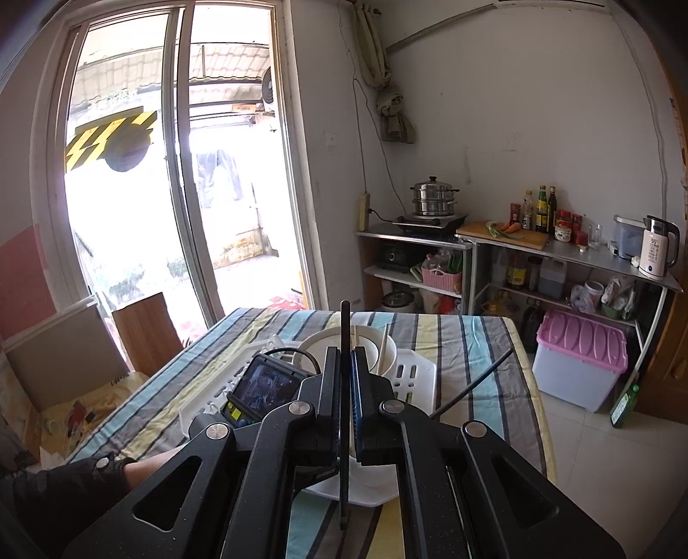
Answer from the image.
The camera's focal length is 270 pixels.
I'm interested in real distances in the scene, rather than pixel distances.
(1) How far is pixel column 305, row 209 to pixel column 234, row 265? No need to be exact.
Solution: 7 feet.
(2) How far is pixel column 394, row 250 to pixel column 390, row 113? No need to be exact.
Solution: 3 feet.
(3) How far is pixel column 218, row 244 to pixel column 474, row 406? No need to be exact.
Solution: 10 feet.
(4) Would pixel column 394, row 250 be farther from the viewpoint than pixel column 218, row 244?
Solution: No.
(5) Does the gap between the lens and pixel column 390, row 113 exceed 2 feet?
Solution: Yes.
